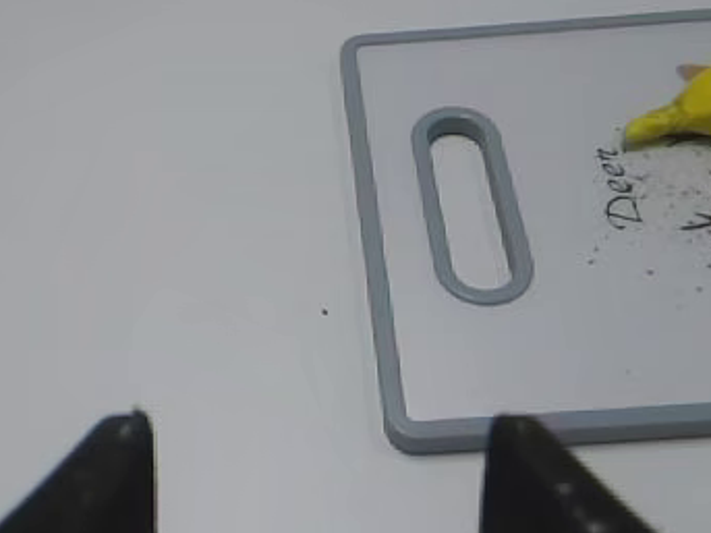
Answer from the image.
- What's the straight distance from the board at [390, 272] over to point [454, 492]?
- Straight line: 9.8 cm.
- What distance is the board at [390, 272] from the camera at?
- Roughly 42.4 cm.
- what is distance of point [421, 90] to the camera
- Looks like 49.1 cm.
- Depth order question: does point [96, 258] come after point [454, 492] going away from the camera?
- yes
